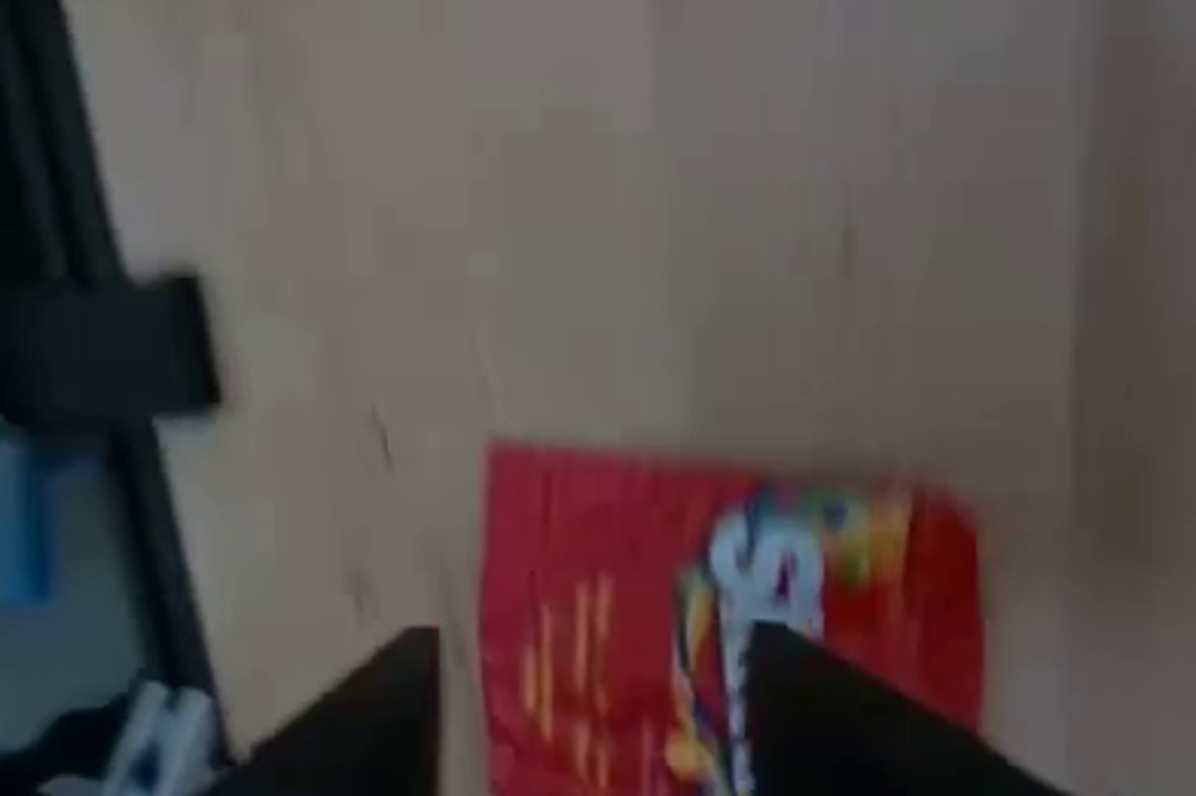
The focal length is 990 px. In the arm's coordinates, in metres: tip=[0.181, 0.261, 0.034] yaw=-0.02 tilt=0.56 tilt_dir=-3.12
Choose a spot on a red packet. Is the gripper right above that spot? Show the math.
Red packet: at (608, 669)
Going straight down, the gripper lands at: (672, 567)
Error right in the picture ≈ -0.008 m
Error up in the picture ≈ -0.017 m
Picture right, in the arm's axes = (cos(yaw), sin(yaw)) = (cos(-0.02), sin(-0.02)) = (1.000, -0.020)
Picture up, in the arm's axes = (-sin(yaw), cos(yaw)) = (0.020, 1.000)
Move = error right · picture right + error up · picture up = -0.008 · (1.000, -0.020) + (-0.017) · (0.020, 1.000) = (-0.008, -0.017) m
Goal = tip + move = (0.181, 0.261) + (-0.008, -0.017) = (0.173, 0.244) m
Length of the move = √((-0.008)² + (-0.017)²) = 0.019 m
Lined up (within 0.02 m)? 0.019 < 0.02, so yes
